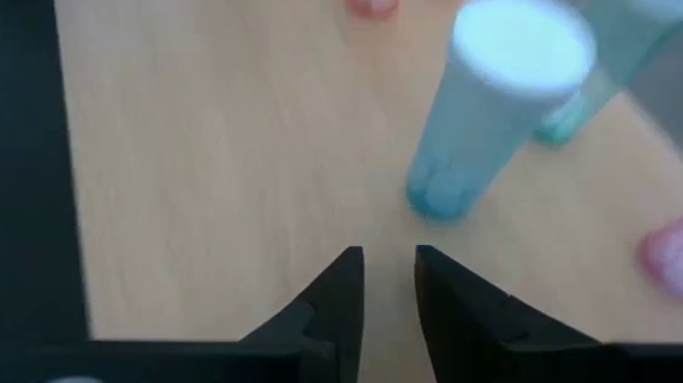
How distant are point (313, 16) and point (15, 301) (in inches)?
5.61

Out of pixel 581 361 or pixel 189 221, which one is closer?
pixel 581 361

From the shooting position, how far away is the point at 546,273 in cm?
11.7

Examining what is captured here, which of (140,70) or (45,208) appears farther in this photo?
(140,70)

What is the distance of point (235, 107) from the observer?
0.141 metres

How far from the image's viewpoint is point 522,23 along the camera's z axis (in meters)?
0.077

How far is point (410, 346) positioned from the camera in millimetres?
106

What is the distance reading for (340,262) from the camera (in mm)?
92

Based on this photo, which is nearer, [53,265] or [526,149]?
[53,265]

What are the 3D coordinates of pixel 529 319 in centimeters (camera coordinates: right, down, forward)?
(3.1, 2.1, 6.2)

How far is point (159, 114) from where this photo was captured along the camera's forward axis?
5.43 inches

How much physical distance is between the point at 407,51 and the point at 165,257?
0.119m

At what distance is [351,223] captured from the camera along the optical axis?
0.402 ft

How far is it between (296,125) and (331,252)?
48mm

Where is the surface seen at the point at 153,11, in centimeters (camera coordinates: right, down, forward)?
(-7.7, -7.4, 16.1)

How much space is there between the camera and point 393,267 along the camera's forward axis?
0.383 feet

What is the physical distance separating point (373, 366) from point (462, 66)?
0.078m

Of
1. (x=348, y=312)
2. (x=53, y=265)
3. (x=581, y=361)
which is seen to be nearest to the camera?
(x=581, y=361)

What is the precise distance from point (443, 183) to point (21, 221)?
125 mm

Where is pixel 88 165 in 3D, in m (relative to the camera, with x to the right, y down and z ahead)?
(-0.082, -0.009, 0.127)

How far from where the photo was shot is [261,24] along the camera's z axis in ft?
0.529

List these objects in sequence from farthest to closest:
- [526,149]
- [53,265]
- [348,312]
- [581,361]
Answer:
[526,149], [53,265], [348,312], [581,361]

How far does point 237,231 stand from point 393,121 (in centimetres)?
6.7
